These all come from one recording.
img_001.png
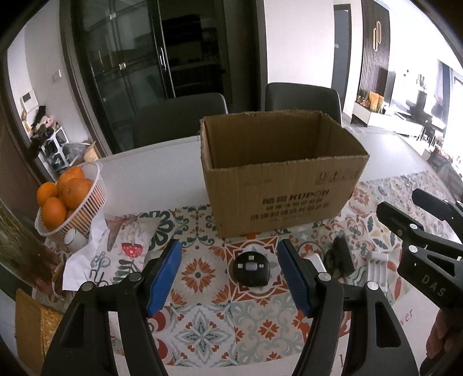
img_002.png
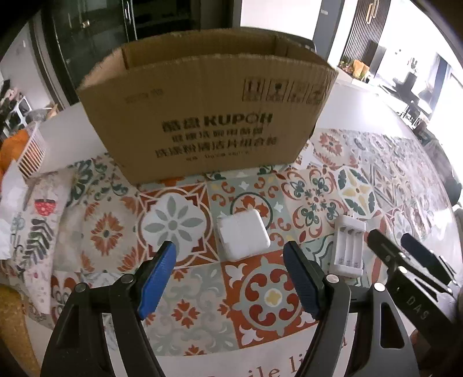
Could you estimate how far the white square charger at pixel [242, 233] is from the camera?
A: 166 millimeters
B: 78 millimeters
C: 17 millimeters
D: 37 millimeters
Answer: A
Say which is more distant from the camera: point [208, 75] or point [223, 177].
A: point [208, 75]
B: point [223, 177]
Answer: B
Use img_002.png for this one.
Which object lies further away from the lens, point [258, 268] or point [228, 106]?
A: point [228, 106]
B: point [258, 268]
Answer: B
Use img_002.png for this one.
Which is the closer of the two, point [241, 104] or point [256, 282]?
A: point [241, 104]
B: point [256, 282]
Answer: A
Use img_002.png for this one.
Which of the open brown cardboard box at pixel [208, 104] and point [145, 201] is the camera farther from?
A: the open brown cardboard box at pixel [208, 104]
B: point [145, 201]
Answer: B
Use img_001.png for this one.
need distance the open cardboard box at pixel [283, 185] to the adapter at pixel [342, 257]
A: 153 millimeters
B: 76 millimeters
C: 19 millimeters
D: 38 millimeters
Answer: A
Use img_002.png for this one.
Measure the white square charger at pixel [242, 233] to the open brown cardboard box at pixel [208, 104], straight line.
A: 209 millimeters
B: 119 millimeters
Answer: B
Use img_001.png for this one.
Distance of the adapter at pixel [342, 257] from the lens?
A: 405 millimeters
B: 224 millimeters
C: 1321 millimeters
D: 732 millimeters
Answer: B
